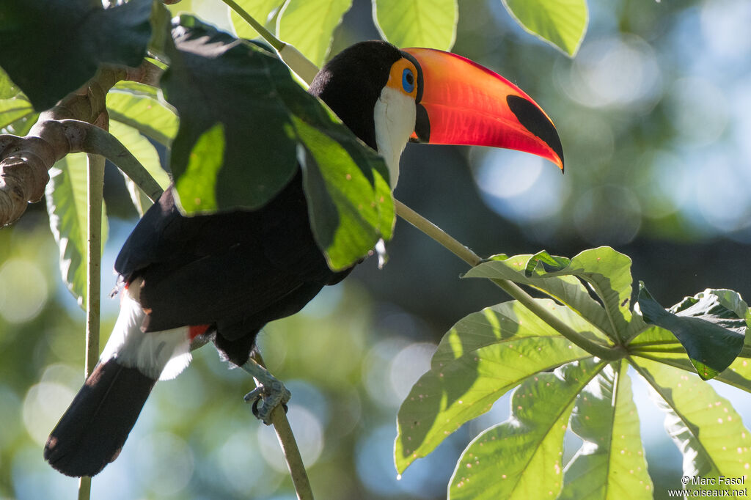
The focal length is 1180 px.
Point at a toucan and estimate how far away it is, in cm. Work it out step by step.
Position in the image: (273, 240)
Edge pixels: (44, 449), (480, 67)
Apparent span = √((480 - 44)² + (449 - 67)²) = 580 px
Actual span ≈ 47.9 cm
Depth = focal length · actual span / apparent span = 1180 · 47.9 / 580 = 97.5 cm
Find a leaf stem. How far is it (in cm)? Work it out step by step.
Position in the image: (508, 284)
Edge pixels: (394, 201), (619, 358)
Apparent span = √((619 - 394)² + (358 - 201)²) = 274 px
Actual span ≈ 21.2 cm
Depth = focal length · actual span / apparent span = 1180 · 21.2 / 274 = 91.3 cm
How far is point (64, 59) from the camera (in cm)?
61.4
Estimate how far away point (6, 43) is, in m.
0.620
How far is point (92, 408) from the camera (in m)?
0.946
